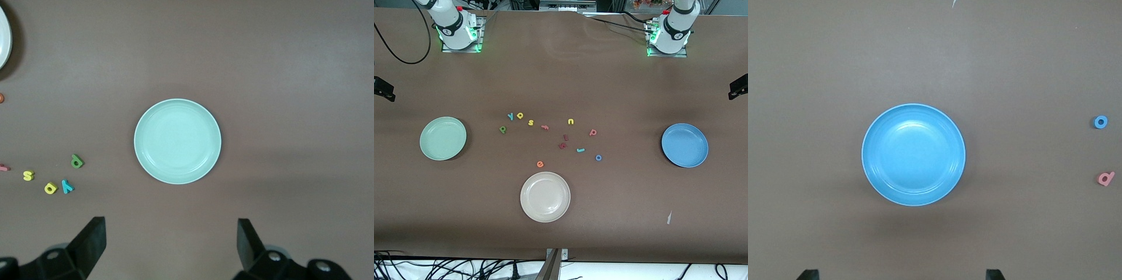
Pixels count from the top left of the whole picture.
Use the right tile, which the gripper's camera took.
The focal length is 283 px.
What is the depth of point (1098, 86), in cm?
53.8
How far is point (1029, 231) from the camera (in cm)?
58.9
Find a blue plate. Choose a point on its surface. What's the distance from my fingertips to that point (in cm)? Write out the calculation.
Where the fingertips would meet: pixel (903, 275), depth ≈ 16.4 cm
Blue plate: pixel (913, 154), depth ≈ 55.2 cm
Forward = object depth − fingertip depth = 55.2 − 16.4 = 38.8 cm
Right of the fingertips ≈ -0.5 cm
Down from the fingertips ≈ -9.0 cm
Total distance = √(forward² + right² + down²) = √(38.8² + (-0.5)² + (-9.0)²) = 39.8 cm
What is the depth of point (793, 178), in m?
0.568
